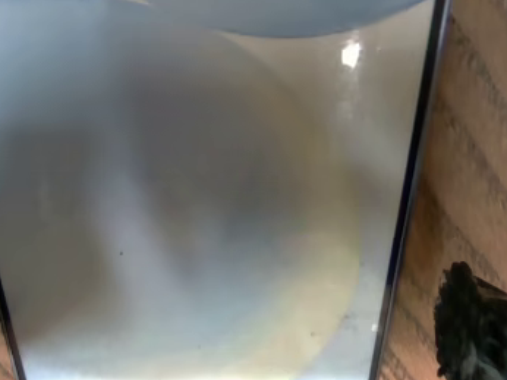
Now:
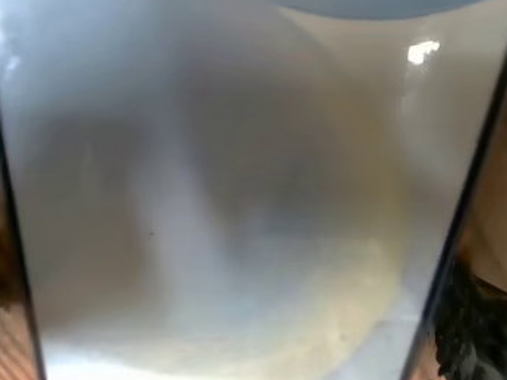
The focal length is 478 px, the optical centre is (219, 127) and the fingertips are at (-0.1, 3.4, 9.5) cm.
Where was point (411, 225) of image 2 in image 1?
[360, 220]
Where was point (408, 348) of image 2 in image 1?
[374, 337]
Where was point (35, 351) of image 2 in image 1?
[16, 367]
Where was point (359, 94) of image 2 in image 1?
[299, 104]
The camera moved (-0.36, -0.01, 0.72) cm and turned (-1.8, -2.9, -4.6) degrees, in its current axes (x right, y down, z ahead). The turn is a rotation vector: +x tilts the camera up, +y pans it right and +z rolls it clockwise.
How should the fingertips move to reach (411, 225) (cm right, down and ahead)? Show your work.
Match in image 1: (360, 220)
Lens distortion: small
Without the rotation = (360, 220) rotated by (1.8, 2.9, 4.6) degrees = (378, 218)
Parallax in x = 378 - 411 = -33 px
Pixels from centre = 378 - 219 = 159 px
Depth = (focal length * move right - pixels from centre * move ahead) / parallax = (478 * (-0.36) - 159 * 0.72) / (-33) = (-172.08 - 114.48) / (-33) = -286.56 / (-33) = 8.7 cm
Right of the camera = (x - centre x) * depth / focal length = (411 - 219) * 8.7 / 478 = 3.5 cm
Down from the camera = (y - centre y) * depth / focal length = (225 - 127) * 8.7 / 478 = 1.8 cm
Offset = (right, down, depth) - fingertips = (3.5, 1.8, 8.7) - (-0.1, 3.4, 9.5) = (3.6, -1.6, -0.8) cm
Between the fingers? no
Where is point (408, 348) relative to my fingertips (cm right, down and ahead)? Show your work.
Match in image 1: (374, 337)
Lens distortion: small
Without the rotation = (374, 337) rotated by (1.8, 2.9, 4.6) degrees = (382, 335)
Parallax in x = 382 - 408 = -26 px
Pixels from centre = 382 - 219 = 163 px
Depth = (focal length * move right - pixels from centre * move ahead) / parallax = (478 * (-0.36) - 163 * 0.72) / (-26) = (-172.08 - 117.36) / (-26) = -289.44 / (-26) = 11.1 cm
Right of the camera = (x - centre x) * depth / focal length = (408 - 219) * 11.1 / 478 = 4.4 cm
Down from the camera = (y - centre y) * depth / focal length = (348 - 127) * 11.1 / 478 = 5.1 cm
Offset = (right, down, depth) - fingertips = (4.4, 5.1, 11.1) - (-0.1, 3.4, 9.5) = (4.5, 1.7, 1.6) cm
Between the fingers? no
